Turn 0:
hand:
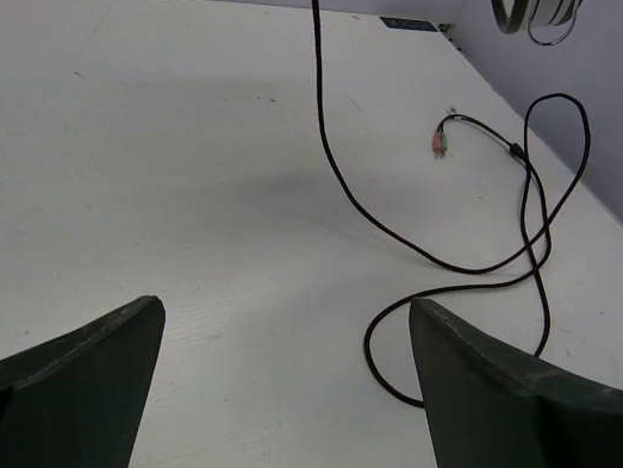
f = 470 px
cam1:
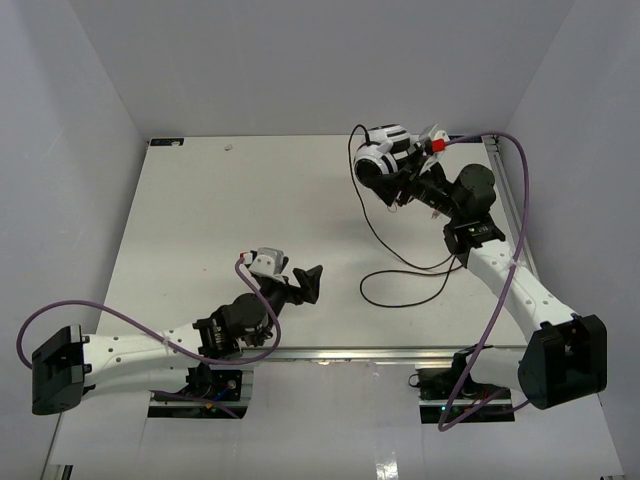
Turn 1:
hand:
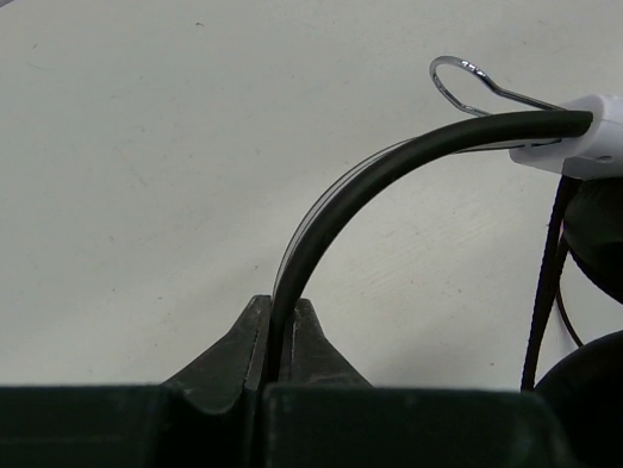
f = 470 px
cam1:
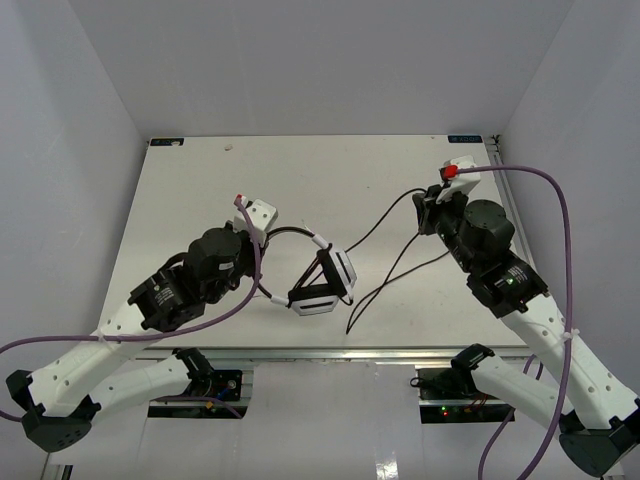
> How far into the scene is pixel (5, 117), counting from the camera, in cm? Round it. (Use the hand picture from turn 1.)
About 52 cm from the camera.
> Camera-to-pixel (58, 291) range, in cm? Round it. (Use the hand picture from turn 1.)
The camera is 44 cm from pixel (58, 291).
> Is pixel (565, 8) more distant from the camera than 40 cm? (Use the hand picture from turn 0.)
no
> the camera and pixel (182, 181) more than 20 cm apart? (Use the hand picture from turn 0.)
yes
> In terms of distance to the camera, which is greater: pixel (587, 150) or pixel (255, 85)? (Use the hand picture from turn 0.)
Pixel (587, 150), by depth.
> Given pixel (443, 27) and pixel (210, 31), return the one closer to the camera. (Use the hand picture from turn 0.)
I'd say pixel (210, 31).
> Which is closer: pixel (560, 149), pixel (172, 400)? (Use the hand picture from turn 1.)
Pixel (172, 400) is nearer.
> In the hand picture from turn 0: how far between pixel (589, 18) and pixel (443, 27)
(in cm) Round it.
Just about 26 cm.
